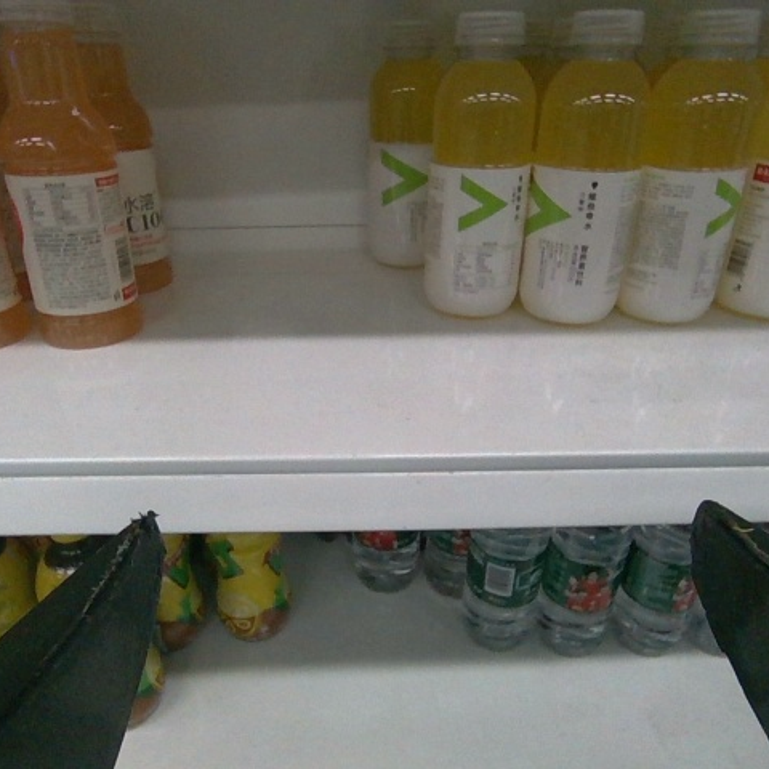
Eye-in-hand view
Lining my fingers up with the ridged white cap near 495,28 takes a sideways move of 2.7 inches to the right.
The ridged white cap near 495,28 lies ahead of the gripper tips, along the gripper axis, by 14.1 inches.
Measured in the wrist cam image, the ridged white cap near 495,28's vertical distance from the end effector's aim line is 2.8 inches up.
